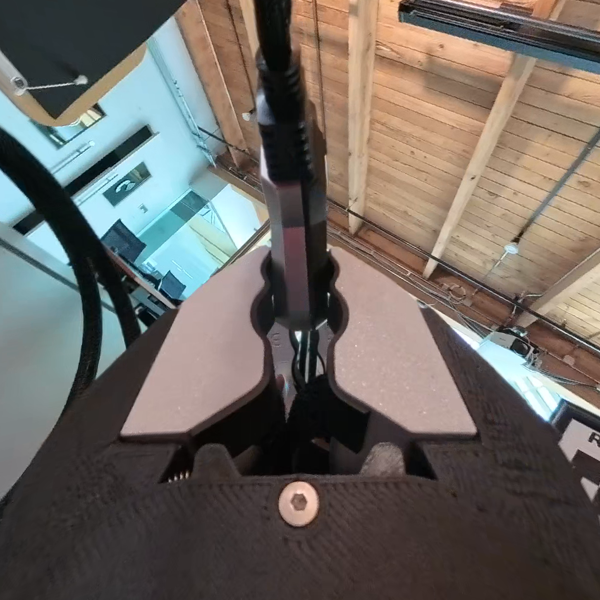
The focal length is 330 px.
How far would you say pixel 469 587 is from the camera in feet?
0.15

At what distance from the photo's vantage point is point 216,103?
4.74 metres

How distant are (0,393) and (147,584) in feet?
0.66

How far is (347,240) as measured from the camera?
16.166 feet

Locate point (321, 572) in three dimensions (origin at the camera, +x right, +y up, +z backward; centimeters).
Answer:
(0.3, -3.5, -4.6)

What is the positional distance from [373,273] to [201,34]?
17.233 feet

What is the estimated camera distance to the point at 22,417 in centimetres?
18.3

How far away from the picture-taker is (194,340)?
0.277ft

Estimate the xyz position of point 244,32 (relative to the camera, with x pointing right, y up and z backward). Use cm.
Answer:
(-62.9, 308.9, -357.1)

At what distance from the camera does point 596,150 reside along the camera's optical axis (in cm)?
226.0

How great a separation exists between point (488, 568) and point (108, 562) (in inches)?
1.95

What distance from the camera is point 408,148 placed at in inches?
130.85

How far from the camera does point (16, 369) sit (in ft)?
0.71

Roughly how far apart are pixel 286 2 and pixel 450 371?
0.269 feet

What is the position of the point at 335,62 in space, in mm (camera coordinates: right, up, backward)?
(358, 2358, -3075)

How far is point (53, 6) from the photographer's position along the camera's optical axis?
0.39 metres

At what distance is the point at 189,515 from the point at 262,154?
7.6 centimetres

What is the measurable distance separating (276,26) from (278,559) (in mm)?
88
